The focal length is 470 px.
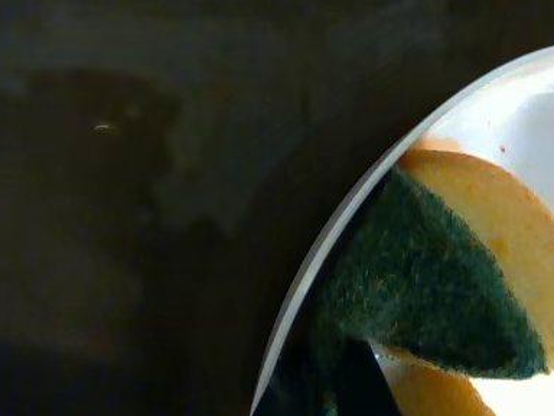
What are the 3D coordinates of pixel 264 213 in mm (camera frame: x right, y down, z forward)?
(-2, 1, 95)

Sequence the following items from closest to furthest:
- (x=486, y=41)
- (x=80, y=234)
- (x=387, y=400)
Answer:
(x=387, y=400) < (x=80, y=234) < (x=486, y=41)

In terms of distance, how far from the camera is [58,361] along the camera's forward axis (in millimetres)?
88

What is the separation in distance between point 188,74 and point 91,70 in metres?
0.02

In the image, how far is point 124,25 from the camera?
0.08 metres

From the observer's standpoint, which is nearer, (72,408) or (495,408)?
(72,408)

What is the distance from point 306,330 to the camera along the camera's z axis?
8.9 centimetres

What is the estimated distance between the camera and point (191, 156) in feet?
0.29

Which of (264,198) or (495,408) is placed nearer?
(264,198)

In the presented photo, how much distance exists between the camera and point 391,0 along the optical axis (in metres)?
0.10

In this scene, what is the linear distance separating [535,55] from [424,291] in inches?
2.80

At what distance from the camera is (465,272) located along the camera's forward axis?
0.09m

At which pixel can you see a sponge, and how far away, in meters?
(447, 288), 0.086 meters

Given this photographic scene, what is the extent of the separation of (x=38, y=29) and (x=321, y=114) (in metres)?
0.05

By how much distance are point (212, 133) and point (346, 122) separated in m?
0.03

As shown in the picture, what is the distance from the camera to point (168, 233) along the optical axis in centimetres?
8.9

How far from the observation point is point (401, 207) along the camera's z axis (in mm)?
89

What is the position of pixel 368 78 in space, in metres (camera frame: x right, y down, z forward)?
(0.020, -0.028, 0.100)
